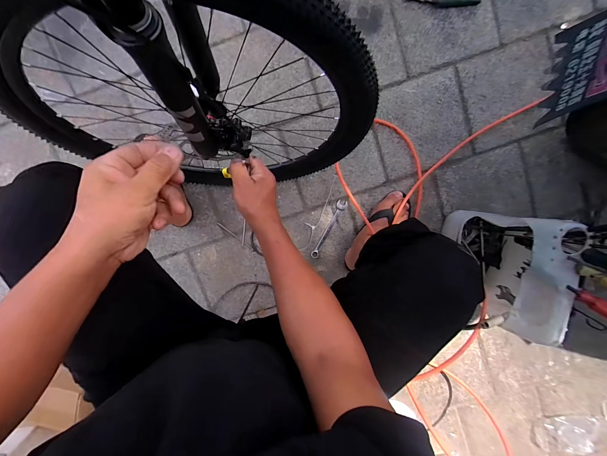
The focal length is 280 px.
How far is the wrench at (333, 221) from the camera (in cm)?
84.0
